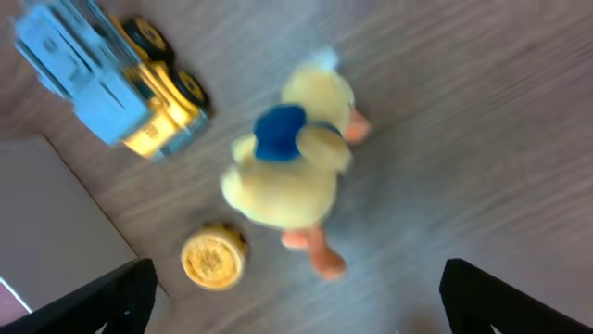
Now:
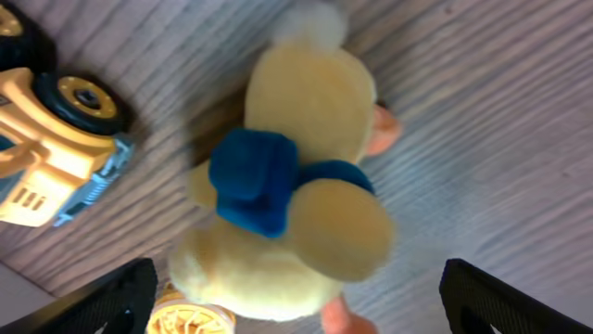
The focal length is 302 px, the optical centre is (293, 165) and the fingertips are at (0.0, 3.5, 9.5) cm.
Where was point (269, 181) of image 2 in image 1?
[286, 127]
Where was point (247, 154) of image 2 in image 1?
[276, 115]
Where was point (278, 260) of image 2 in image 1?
[285, 181]
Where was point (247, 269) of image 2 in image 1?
[268, 182]
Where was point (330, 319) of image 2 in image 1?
[312, 243]
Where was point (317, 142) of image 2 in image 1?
[317, 111]
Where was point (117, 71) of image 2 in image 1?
[204, 74]
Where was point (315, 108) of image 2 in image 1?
[317, 95]
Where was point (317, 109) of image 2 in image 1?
[317, 97]
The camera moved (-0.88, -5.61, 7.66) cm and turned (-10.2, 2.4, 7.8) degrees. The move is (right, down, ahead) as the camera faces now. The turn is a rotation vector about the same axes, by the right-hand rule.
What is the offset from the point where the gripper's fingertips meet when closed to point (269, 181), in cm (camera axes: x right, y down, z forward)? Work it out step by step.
Match in image 1: (286, 127)
Lens distortion: small
With the camera's turn undone = (286, 127) rotated by (10.2, -2.4, -7.8) degrees = (264, 73)
Shift in y = 73 - 181 = -108 px
Pixels from centre = 73 - 165 = -92 px
Depth = (focal length * move down - pixels from centre * move ahead) / shift = (302 * (-5.61) - (-92) * 7.66) / (-108) = (-1694.22 - (-704.72)) / (-108) = -989.5 / (-108) = 9.2 cm
Right of the camera = (x - centre x) * depth / focal length = (269 - 293) * 9.2 / 302 = -0.7 cm
Down from the camera = (y - centre y) * depth / focal length = (181 - 165) * 9.2 / 302 = 0.5 cm
From the fingertips = (right, down, depth) - fingertips = (-0.7, 0.5, 9.2) - (0.0, 3.5, 9.5) = (-0.7, -3.0, -0.3) cm
Would closing now pinch that exact spot? no
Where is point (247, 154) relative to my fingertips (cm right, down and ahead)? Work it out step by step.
Match in image 1: (276, 115)
Lens distortion: small
With the camera's turn undone = (276, 115) rotated by (10.2, -2.4, -7.8) degrees = (251, 61)
Shift in y = 61 - 154 = -93 px
Pixels from centre = 61 - 165 = -104 px
Depth = (focal length * move down - pixels from centre * move ahead) / shift = (302 * (-5.61) - (-104) * 7.66) / (-93) = (-1694.22 - (-796.64)) / (-93) = -897.58 / (-93) = 9.7 cm
Right of the camera = (x - centre x) * depth / focal length = (247 - 293) * 9.7 / 302 = -1.5 cm
Down from the camera = (y - centre y) * depth / focal length = (154 - 165) * 9.7 / 302 = -0.4 cm
From the fingertips = (right, down, depth) - fingertips = (-1.5, -0.4, 9.7) - (0.0, 3.5, 9.5) = (-1.5, -3.9, 0.2) cm
Would closing now pinch that exact spot? no
